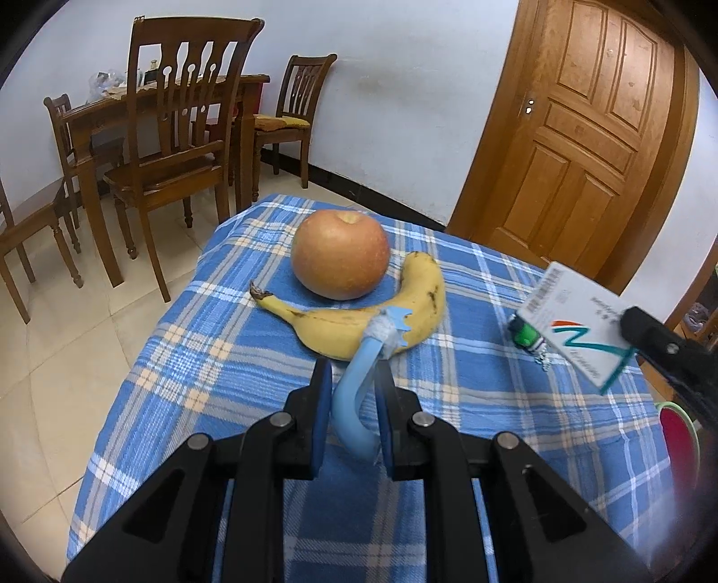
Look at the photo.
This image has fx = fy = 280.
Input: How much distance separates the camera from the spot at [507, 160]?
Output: About 1199 mm
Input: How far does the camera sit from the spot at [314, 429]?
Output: About 78 mm
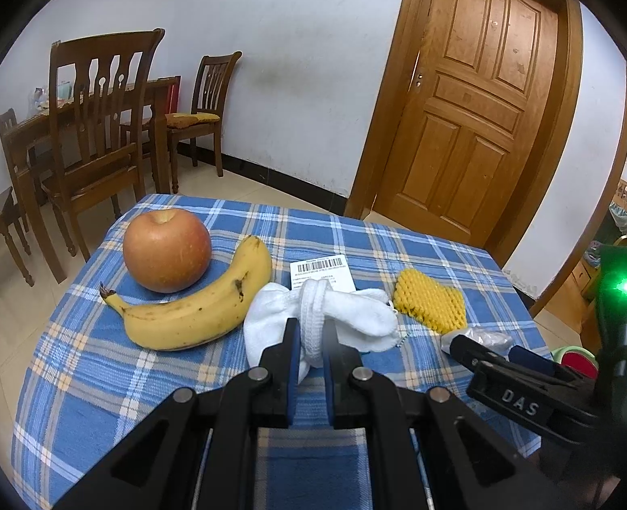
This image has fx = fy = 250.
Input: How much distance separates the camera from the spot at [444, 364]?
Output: About 177 mm
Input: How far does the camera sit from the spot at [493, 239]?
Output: About 1170 mm
